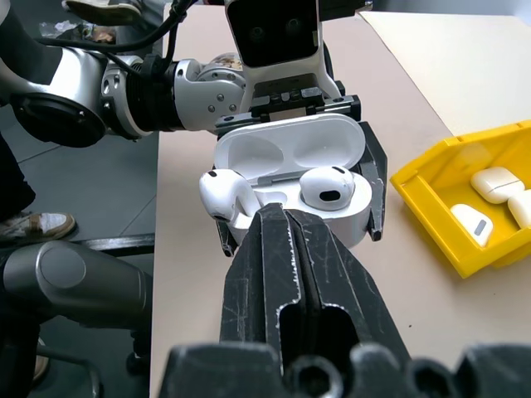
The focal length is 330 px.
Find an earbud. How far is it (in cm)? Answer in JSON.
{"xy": [327, 186], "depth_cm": 11.5}
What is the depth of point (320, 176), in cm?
11.6
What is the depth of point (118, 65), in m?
0.256
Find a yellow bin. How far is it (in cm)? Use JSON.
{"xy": [430, 174], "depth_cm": 33.3}
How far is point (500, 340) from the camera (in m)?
0.269
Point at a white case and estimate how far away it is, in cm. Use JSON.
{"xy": [271, 153], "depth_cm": 13.3}
